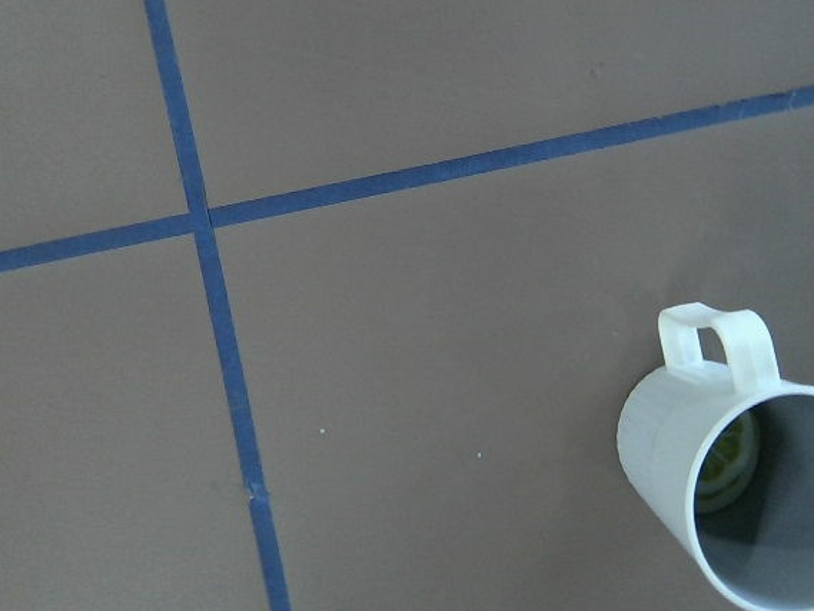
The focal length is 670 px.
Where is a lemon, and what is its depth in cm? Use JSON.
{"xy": [728, 457], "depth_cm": 32.4}
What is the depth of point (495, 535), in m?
0.336
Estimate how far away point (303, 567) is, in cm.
33.0
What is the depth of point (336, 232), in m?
0.331
